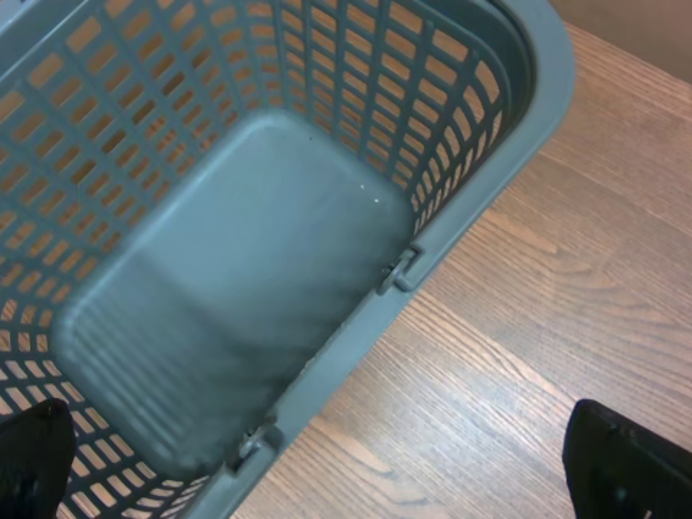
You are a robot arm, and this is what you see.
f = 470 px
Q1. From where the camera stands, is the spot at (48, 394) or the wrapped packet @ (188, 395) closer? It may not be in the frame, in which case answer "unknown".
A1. unknown

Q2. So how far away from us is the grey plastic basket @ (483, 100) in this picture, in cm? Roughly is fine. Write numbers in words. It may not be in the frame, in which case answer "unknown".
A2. Twenty-nine centimetres

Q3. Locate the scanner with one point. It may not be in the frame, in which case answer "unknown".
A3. unknown

